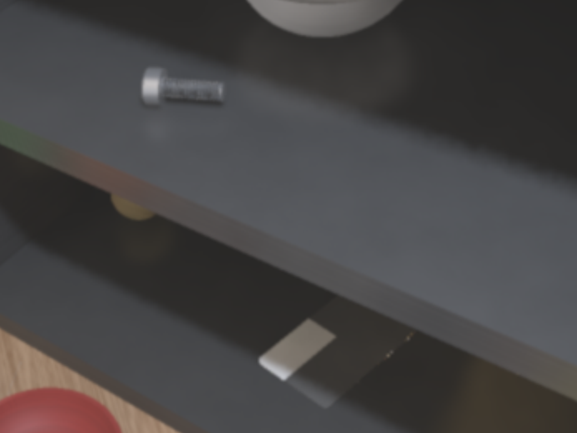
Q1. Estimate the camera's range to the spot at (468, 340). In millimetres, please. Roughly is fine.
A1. About 395 mm from the camera.

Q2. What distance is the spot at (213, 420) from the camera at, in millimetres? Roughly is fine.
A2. It's roughly 560 mm from the lens.

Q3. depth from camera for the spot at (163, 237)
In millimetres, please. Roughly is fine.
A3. The depth is 679 mm.

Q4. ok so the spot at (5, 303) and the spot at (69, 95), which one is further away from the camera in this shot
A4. That's the spot at (5, 303).

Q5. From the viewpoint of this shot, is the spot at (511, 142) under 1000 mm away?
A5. Yes

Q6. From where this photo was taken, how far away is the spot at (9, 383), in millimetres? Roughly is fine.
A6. Looks like 599 mm.

